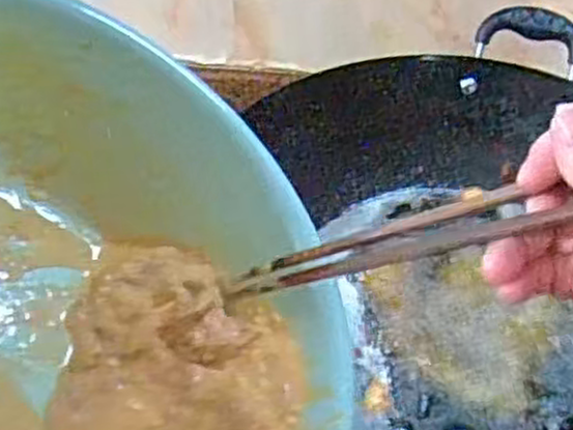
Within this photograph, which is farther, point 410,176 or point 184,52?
point 184,52

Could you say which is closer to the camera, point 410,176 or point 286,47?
point 410,176

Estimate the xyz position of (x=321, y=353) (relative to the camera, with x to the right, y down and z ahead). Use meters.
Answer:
(0.018, 0.071, 0.408)

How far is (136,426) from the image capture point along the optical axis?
1.282 feet

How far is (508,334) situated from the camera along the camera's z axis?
0.593m

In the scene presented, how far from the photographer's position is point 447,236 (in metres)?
0.341

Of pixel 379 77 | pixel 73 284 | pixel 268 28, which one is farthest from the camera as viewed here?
pixel 268 28

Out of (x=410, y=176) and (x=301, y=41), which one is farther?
(x=301, y=41)

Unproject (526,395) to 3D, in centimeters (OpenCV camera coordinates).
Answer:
(17.1, 12.8, 56.2)

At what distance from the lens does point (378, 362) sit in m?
0.584

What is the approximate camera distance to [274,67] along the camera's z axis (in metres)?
0.860

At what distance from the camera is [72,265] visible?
42.9cm

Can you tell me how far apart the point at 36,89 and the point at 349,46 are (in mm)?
469

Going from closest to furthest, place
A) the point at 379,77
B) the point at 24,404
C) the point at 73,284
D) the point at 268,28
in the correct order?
the point at 24,404 < the point at 73,284 < the point at 379,77 < the point at 268,28

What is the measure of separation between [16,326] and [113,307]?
0.049 meters

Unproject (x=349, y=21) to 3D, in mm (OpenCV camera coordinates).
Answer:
(64, -197, 807)

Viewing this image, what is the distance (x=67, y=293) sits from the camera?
42.0 cm

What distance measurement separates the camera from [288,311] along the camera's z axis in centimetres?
43.0

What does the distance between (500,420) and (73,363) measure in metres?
0.304

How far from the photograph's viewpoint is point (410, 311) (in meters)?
0.612

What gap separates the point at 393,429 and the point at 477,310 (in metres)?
0.121

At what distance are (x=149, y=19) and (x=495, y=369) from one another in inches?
20.20
